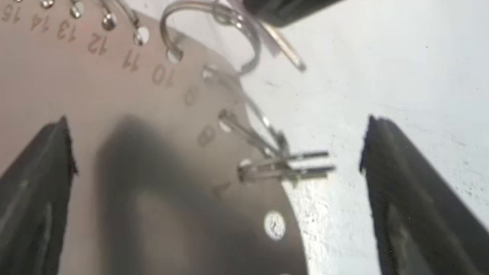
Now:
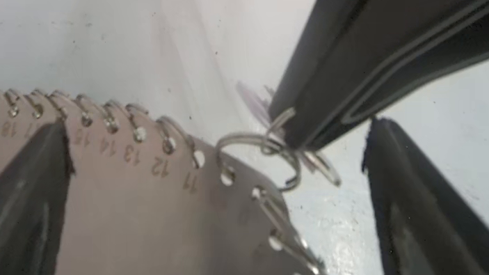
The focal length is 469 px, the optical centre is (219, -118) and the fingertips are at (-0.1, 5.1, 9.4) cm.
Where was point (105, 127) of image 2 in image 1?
[39, 2]
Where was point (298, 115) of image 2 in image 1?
out of view
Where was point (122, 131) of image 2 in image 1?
[57, 6]
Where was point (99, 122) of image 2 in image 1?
out of view
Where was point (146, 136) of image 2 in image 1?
[84, 11]
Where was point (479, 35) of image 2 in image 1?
out of view
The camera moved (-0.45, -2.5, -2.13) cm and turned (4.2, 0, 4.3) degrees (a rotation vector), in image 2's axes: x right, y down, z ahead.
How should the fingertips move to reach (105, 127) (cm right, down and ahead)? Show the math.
In image 1: (39, 2)
Lens distortion: small, but non-square pixels can throw off triangulation
Depth by eye ≈ 14.3 cm
Right of the camera ≈ -3.5 cm
Down from the camera ≈ 7.0 cm
From the fingertips = (right, down, depth) - fingertips = (-3.5, 7.0, 14.3) - (-0.1, 5.1, 9.4) = (-3.4, 1.9, 4.9) cm
Between the fingers? no
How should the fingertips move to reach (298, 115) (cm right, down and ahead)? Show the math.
In image 1: out of view, so can't triangulate
Depth by eye ≈ 10.8 cm
Right of the camera ≈ 1.8 cm
Down from the camera ≈ 5.0 cm
From the fingertips = (right, down, depth) - fingertips = (1.8, 5.0, 10.8) - (-0.1, 5.1, 9.4) = (1.9, -0.1, 1.4) cm
Between the fingers? maybe
